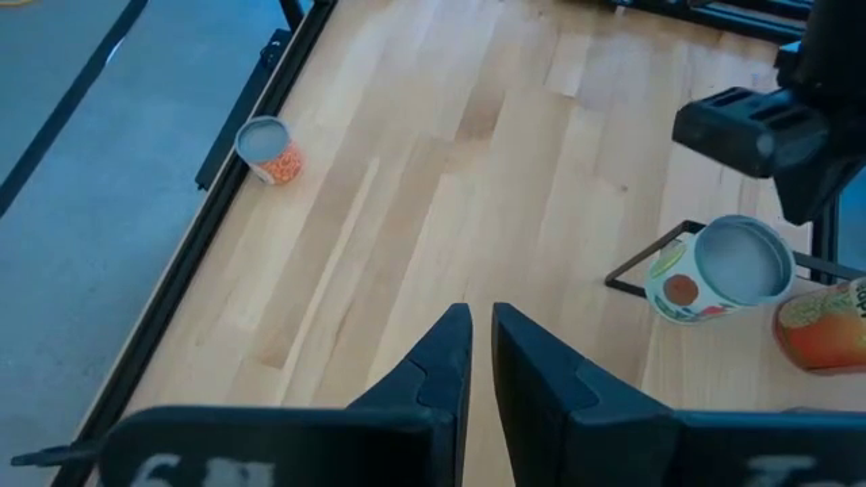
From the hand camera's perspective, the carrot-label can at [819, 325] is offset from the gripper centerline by 10.8 centimeters down.
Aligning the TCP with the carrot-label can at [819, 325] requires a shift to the right.
